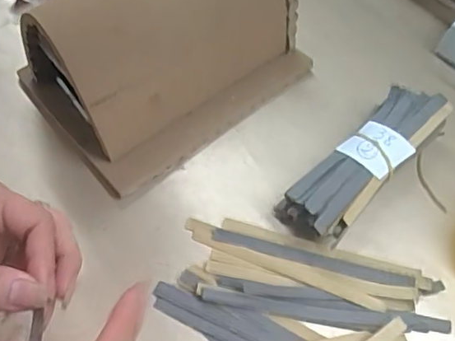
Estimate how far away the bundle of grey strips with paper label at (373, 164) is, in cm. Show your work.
Edge pixels: (427, 93), (295, 234)
Real size ≈ 14.1 cm
Size in the image = √((427 - 295)² + (234 - 93)²) = 193 px
Focal length ≈ 530 px
Depth = focal length · real size / size in the image = 530 · 14.1 / 193 = 38.7 cm
